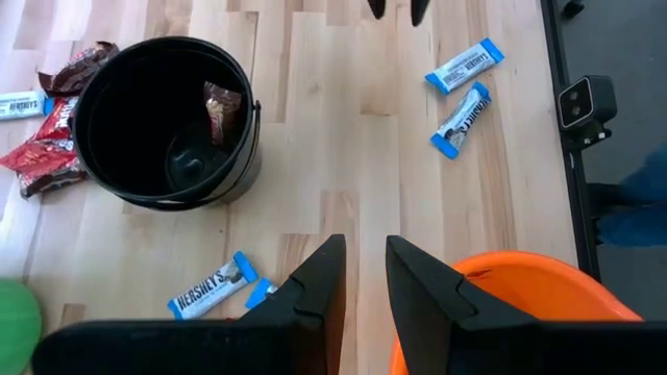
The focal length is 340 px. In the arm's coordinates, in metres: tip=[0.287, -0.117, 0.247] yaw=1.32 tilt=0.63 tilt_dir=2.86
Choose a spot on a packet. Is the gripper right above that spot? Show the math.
Packet: pixel (483, 55)
Where the gripper would land: (342, 276)
Gap right in the image ≈ 0.170 m
Gap up in the image ≈ 0.254 m
Image right, in the arm's axes = (cos(yaw), sin(yaw)) = (cos(1.32), sin(1.32)) = (0.248, 0.969)
Image up, in the arm's axes = (-sin(yaw), cos(yaw)) = (-0.969, 0.248)
Move = gap right * image right + gap up * image up = 0.170 * (0.248, 0.969) + 0.254 * (-0.969, 0.248) = (-0.204, 0.228) m
Goal = tip + move = (0.287, -0.117) + (-0.204, 0.228) = (0.083, 0.111) m
Distance to move = sqrt((-0.204)^2 + 0.228^2) = 0.306 m
Lined up (within 0.02 m)? 0.306 >= 0.02, so no
